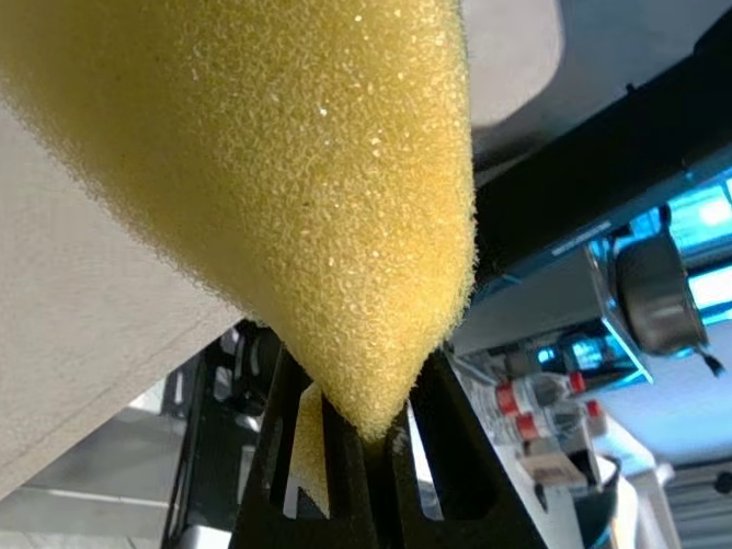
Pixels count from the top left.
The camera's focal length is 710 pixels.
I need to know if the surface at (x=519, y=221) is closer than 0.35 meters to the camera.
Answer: No.
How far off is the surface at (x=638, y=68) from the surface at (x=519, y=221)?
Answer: Approx. 0.85 meters.
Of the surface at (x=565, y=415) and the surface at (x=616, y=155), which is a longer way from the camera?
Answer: The surface at (x=565, y=415).
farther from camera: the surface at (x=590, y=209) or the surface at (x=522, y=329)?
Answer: The surface at (x=522, y=329).
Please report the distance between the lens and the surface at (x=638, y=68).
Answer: Approx. 1.20 meters.
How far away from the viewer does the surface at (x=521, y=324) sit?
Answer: Approx. 1.25 meters.
